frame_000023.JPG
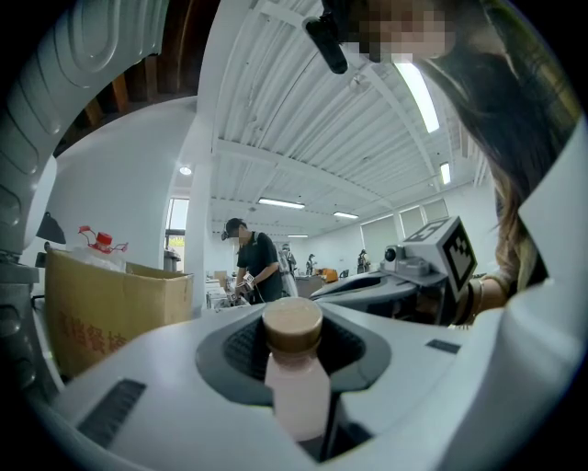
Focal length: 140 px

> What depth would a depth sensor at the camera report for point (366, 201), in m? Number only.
4.08
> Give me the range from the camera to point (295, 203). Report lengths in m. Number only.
3.29
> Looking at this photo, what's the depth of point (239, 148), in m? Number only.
1.72
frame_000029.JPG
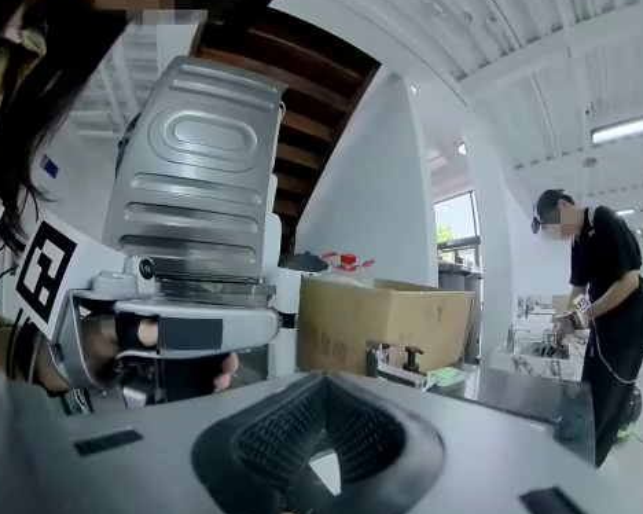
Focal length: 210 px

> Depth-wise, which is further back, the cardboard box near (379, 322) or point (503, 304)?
point (503, 304)
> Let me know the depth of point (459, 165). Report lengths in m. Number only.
5.20
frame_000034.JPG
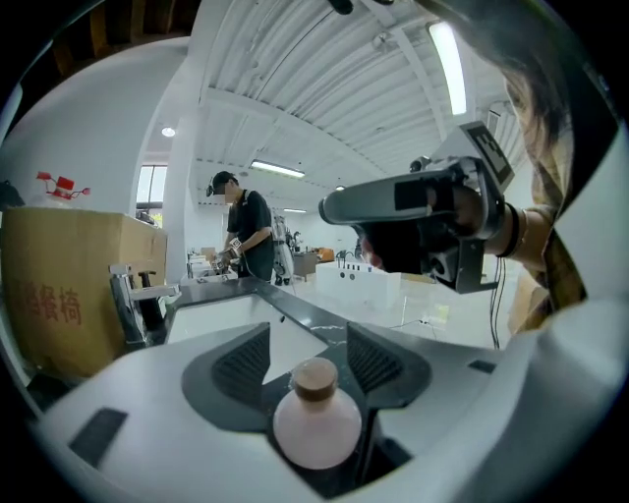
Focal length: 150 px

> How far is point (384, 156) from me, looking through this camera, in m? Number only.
2.77
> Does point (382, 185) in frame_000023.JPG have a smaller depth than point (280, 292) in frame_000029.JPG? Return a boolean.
False
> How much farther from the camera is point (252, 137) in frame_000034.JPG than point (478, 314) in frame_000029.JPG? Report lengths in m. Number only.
0.45
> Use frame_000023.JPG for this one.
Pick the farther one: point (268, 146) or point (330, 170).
point (330, 170)
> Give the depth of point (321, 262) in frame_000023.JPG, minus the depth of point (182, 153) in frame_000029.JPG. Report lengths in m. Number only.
5.17
